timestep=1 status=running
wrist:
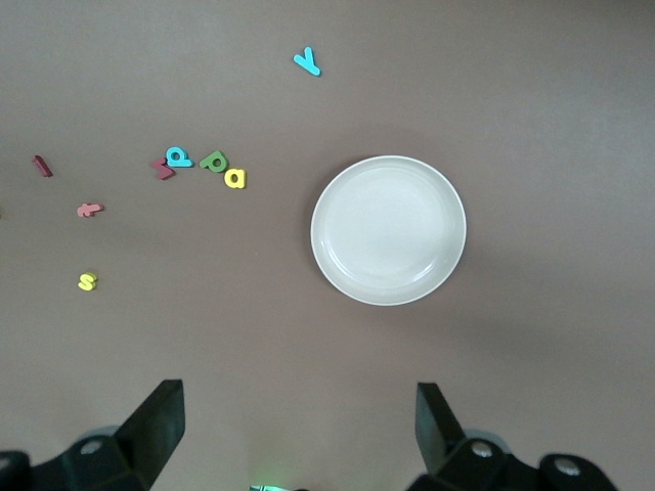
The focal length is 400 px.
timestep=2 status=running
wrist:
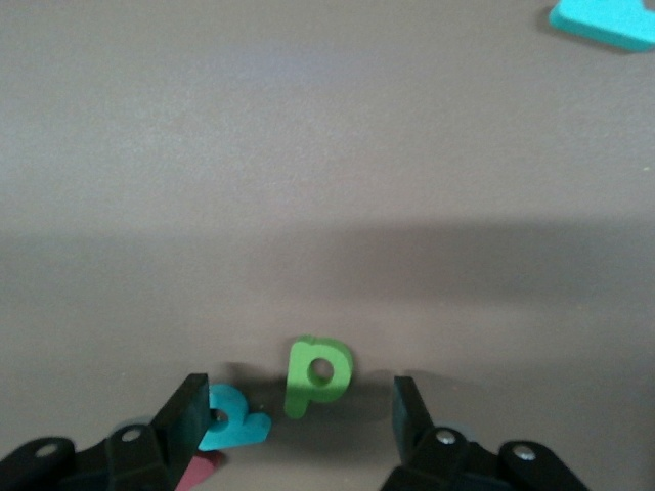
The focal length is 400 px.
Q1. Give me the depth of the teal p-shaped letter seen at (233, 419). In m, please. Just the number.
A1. 0.159

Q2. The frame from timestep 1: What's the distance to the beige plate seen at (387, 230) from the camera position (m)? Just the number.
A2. 0.527

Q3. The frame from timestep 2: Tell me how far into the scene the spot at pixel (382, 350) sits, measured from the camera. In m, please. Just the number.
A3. 0.157

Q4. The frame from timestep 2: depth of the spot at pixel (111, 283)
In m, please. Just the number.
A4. 0.167

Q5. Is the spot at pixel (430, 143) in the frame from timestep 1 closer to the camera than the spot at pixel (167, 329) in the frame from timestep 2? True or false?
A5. false

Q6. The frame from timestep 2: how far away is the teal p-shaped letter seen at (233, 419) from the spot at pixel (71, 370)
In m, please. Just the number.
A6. 0.080

